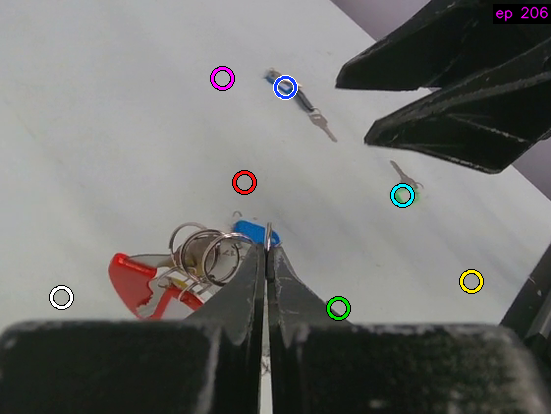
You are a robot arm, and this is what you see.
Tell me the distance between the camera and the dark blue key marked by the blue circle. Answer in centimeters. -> 55.3
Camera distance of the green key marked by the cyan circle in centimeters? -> 50.8
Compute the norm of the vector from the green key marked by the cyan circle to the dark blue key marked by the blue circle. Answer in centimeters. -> 22.4
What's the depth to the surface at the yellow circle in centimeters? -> 46.4
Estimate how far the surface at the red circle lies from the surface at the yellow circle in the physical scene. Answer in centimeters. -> 29.9
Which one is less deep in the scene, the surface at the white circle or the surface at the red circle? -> surface at the white circle
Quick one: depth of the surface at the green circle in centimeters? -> 36.9
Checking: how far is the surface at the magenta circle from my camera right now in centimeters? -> 51.3
